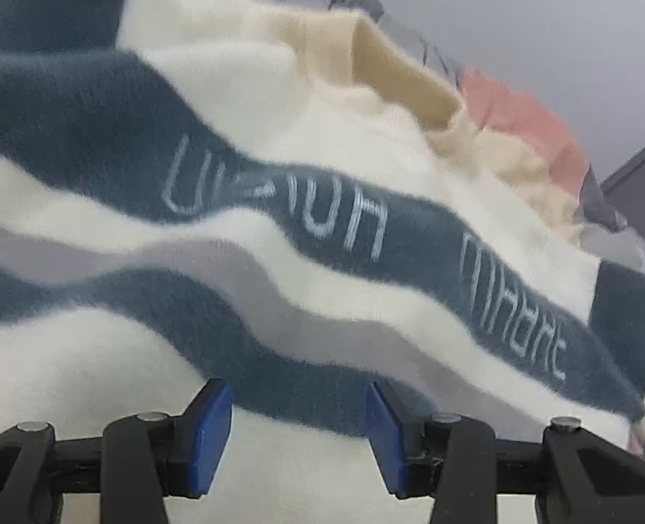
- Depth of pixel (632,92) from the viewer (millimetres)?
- I'd say 1580 millimetres.
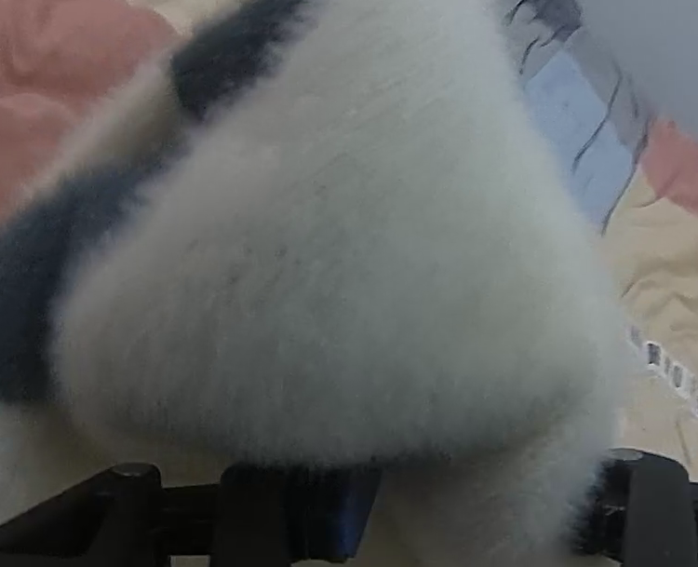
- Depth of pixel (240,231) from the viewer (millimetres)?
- I'd say 91 millimetres.
